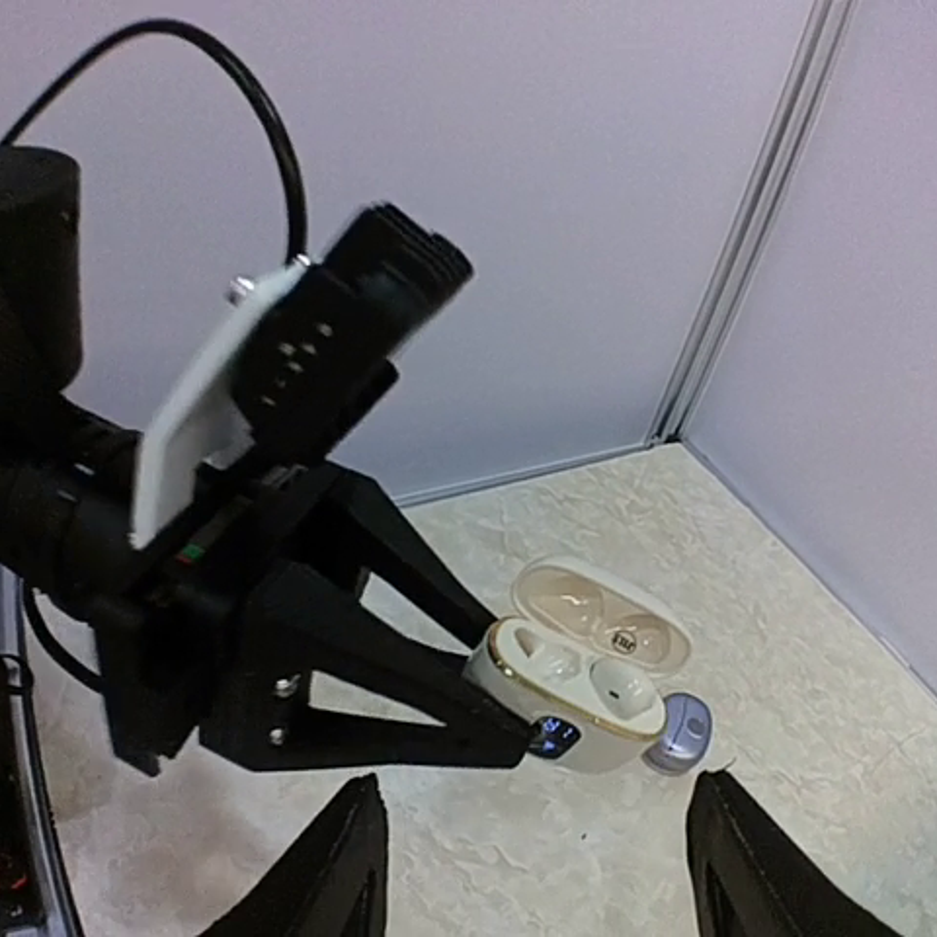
| side offset the charging case @ (572, 662) | 0.9 cm to the right. |
| gripper lateral delta to the earbud @ (625, 688) | 2.2 cm to the right. |
